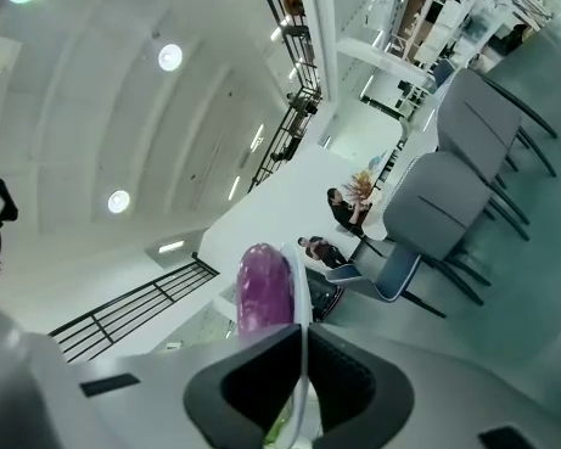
> Of the two, the surface at x=318, y=288 and the surface at x=348, y=123, which one is farther back?
surface at x=348, y=123
> Who's closer to the camera, the surface at x=307, y=111 or the surface at x=200, y=157?
surface at x=307, y=111
> distance from the surface at x=318, y=288 to the surface at x=307, y=111 in m? Just the number.
5.36
> Is the surface at x=407, y=314 further back in the scene than the surface at x=366, y=310?
no
> Quick sanity check: the surface at x=286, y=208 more than 9m out from the camera?
no
> Please estimate how far the surface at x=286, y=208 lies from the surface at x=407, y=314. In m, please. Just the number.
3.22
